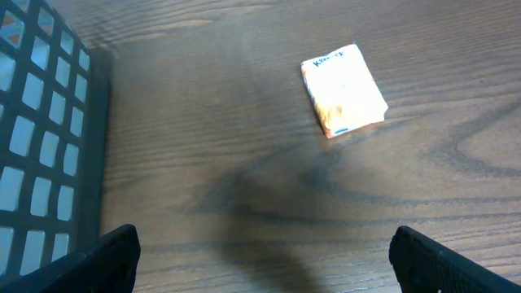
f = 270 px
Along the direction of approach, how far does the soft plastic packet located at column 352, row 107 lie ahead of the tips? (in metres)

About 0.146 m

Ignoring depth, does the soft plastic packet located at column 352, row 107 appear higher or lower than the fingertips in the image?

Higher

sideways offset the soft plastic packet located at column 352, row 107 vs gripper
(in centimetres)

Right by 7.6 cm

